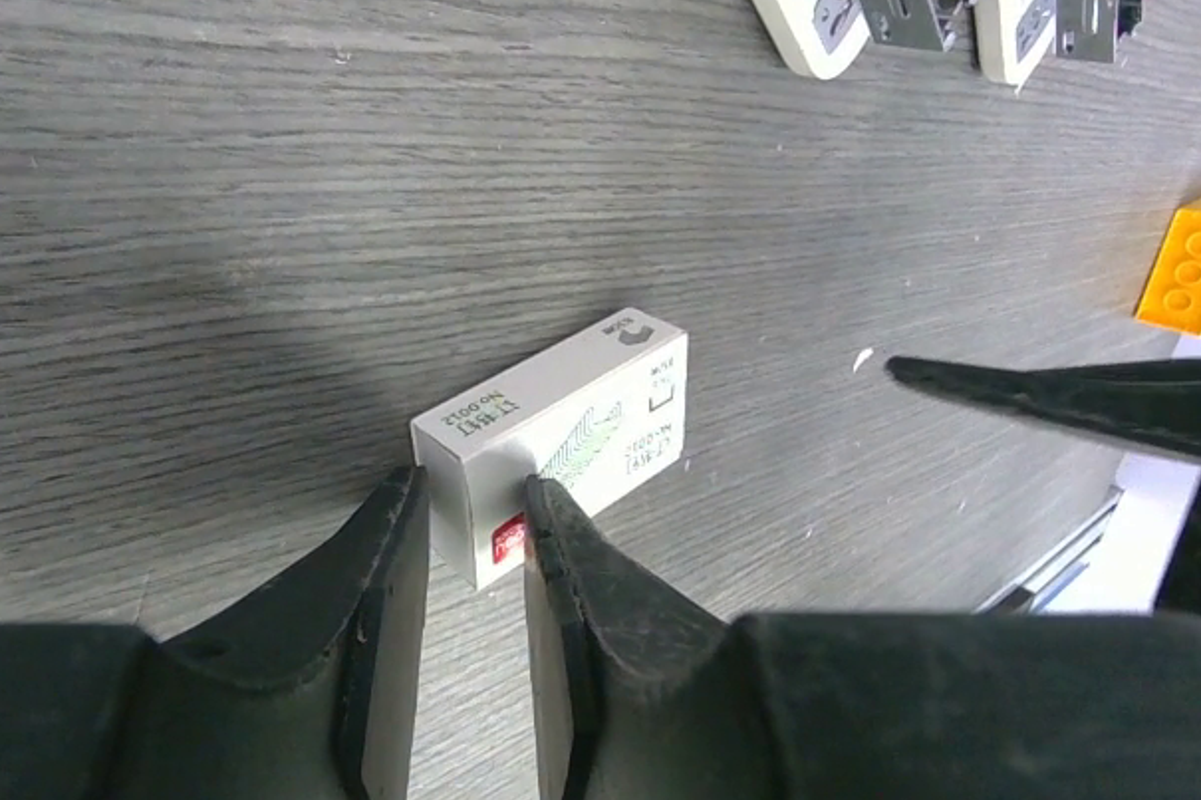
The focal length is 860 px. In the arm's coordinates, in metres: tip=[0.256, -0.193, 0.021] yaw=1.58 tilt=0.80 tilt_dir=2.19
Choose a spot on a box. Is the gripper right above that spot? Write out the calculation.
Box: at (576, 417)
Spot straight below the gripper: (467, 487)
Gap right in the image ≈ 0.019 m
Gap up in the image ≈ 0.010 m
Image right, in the arm's axes = (cos(yaw), sin(yaw)) = (cos(1.58), sin(1.58)) = (-0.009, 1.000)
Image up, in the arm's axes = (-sin(yaw), cos(yaw)) = (-1.000, -0.009)
Move = gap right · image right + gap up · image up = 0.019 · (-0.009, 1.000) + 0.010 · (-1.000, -0.009) = (-0.010, 0.019) m
New position = tip + move = (0.256, -0.193) + (-0.010, 0.019) = (0.246, -0.174) m
Length of the move = √((-0.010)² + 0.019²) = 0.021 m
Lined up (within 0.02 m)? 0.021 ≥ 0.02, so no
